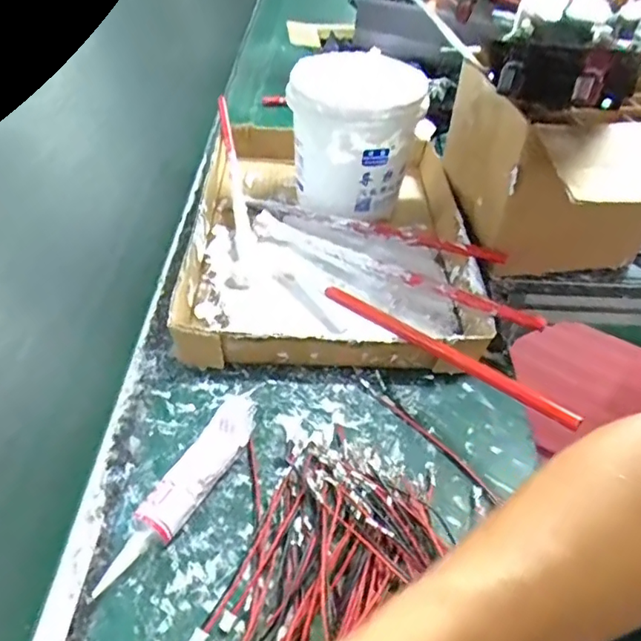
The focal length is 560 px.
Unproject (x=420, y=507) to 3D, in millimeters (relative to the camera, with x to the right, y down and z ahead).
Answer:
(59, 110, 331)

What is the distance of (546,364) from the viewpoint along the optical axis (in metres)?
1.00

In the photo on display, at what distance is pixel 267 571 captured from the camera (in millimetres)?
311

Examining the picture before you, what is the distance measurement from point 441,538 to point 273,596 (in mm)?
98

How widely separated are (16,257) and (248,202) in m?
0.77

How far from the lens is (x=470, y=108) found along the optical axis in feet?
1.76

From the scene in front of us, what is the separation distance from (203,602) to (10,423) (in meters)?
0.97

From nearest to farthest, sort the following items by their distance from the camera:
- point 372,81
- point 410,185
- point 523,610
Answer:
point 523,610 → point 372,81 → point 410,185

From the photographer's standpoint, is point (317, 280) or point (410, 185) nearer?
point (317, 280)

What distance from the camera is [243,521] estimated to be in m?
0.33

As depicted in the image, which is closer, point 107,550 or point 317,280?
point 107,550

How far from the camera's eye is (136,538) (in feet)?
1.01

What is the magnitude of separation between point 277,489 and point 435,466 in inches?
4.10

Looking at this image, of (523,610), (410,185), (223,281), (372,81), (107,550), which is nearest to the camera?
(523,610)

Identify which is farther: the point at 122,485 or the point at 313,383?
the point at 313,383

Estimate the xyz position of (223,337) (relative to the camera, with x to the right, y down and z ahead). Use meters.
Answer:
(-0.068, 0.012, 0.395)

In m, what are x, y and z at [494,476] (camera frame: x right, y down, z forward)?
(0.112, 0.100, 0.361)

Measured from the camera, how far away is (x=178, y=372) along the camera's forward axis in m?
0.41

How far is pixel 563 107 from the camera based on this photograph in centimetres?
40.8

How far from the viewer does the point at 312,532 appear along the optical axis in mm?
323

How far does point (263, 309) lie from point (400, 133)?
20.4 cm

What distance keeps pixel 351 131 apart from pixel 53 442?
942mm

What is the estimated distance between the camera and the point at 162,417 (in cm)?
38.4
